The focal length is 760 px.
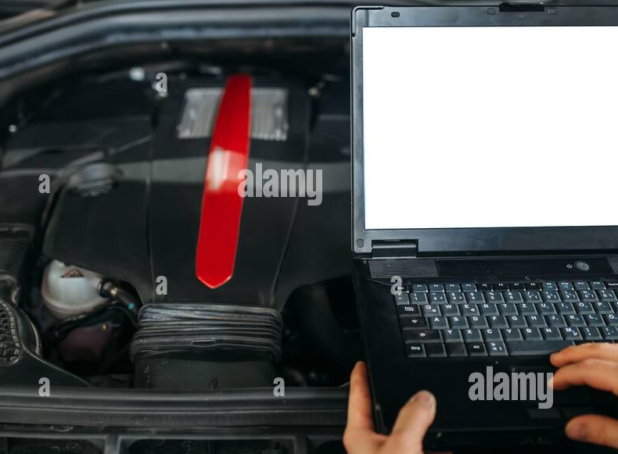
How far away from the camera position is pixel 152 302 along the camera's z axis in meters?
1.04

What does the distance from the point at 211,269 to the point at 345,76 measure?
63 centimetres

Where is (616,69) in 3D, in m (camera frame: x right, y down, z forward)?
(0.40, -0.20, 0.99)

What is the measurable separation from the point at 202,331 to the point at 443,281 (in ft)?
1.06

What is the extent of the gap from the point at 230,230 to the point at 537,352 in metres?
0.48

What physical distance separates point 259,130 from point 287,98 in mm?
137

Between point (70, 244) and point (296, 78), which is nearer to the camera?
point (70, 244)

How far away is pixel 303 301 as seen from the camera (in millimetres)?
1143

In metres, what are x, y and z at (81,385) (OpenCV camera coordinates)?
(-0.28, 0.20, 0.94)

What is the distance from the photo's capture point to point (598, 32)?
3.23 ft

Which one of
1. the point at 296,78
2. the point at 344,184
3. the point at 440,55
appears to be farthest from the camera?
the point at 296,78

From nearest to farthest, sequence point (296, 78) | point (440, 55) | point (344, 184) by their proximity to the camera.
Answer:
point (440, 55) < point (344, 184) < point (296, 78)

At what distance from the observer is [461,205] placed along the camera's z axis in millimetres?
982

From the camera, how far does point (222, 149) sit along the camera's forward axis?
4.15 ft

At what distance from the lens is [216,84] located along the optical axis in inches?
58.4

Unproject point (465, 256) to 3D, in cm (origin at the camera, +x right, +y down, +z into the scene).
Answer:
(20, 4, 99)

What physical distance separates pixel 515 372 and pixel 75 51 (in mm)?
964

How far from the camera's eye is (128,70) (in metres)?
1.57

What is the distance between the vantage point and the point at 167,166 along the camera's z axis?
1.25 metres

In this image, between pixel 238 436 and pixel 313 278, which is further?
pixel 313 278

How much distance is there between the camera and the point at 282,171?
1.24m

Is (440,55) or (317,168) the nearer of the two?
(440,55)

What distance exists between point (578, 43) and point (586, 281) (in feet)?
1.00
